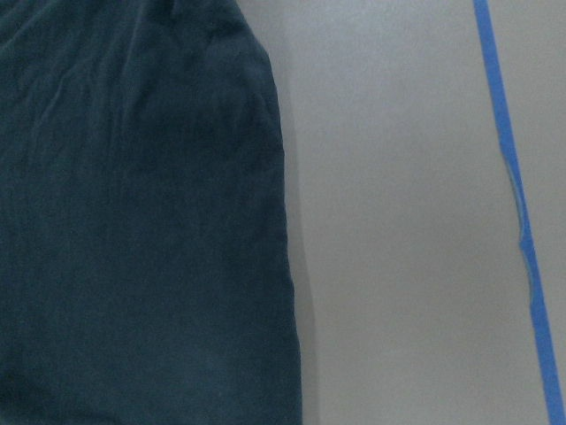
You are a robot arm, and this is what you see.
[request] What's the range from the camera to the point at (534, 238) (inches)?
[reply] Around 10.5 inches
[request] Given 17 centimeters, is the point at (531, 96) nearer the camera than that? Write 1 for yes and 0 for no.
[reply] 0
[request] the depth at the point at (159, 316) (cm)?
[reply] Around 28.6 centimeters
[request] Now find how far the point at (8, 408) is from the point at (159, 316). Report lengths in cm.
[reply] Around 12.7 centimeters
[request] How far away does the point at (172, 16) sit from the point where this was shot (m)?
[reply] Around 0.307 meters
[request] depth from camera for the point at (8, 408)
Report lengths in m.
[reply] Around 0.287 meters
